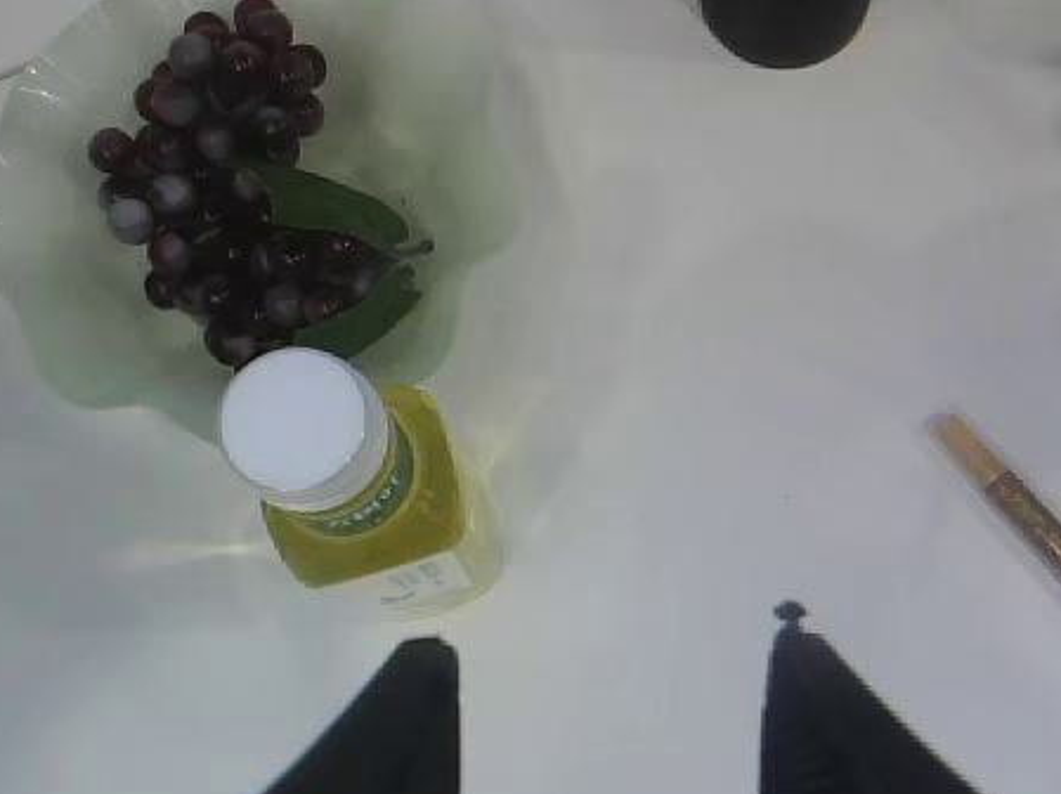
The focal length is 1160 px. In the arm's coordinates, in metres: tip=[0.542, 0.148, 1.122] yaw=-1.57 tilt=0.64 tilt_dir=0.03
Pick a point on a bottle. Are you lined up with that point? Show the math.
Bottle: at (348, 487)
Spot straight below the gripper: (617, 729)
Gap right in the image ~ -0.070 m
Gap up in the image ~ 0.059 m
Image right, in the arm's axes = (cos(yaw), sin(yaw)) = (cos(-1.57), sin(-1.57)) = (0.001, -1.000)
Image up, in the arm's axes = (-sin(yaw), cos(yaw)) = (1.000, 0.001)
Move = gap right * image right + gap up * image up = -0.070 * (0.001, -1.000) + 0.059 * (1.000, 0.001) = (0.059, 0.070) m
Goal = tip + move = (0.542, 0.148) + (0.059, 0.070) = (0.601, 0.218) m
Distance to move = sqrt(0.059**2 + 0.070**2) = 0.092 m
Lined up (within 0.02 m)? 0.092 >= 0.02, so no
